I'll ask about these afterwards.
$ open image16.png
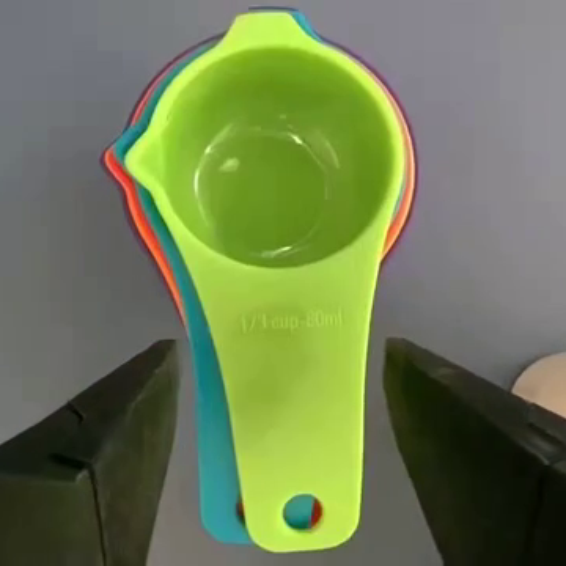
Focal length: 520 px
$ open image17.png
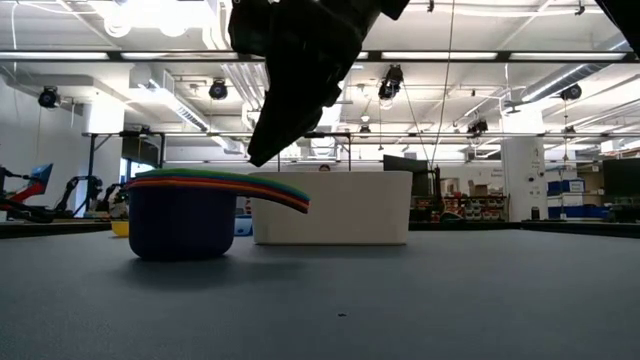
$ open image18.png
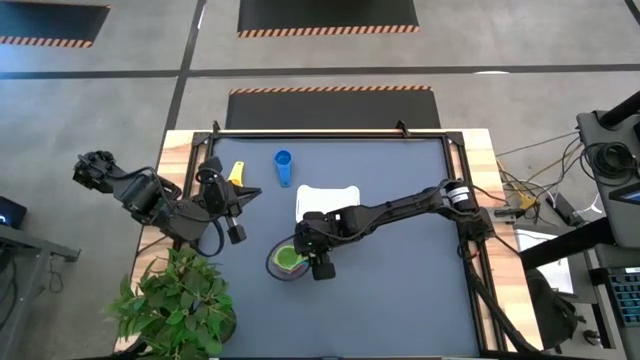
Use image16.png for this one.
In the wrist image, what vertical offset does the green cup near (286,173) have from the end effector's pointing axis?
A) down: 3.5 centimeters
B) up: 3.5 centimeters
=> B)
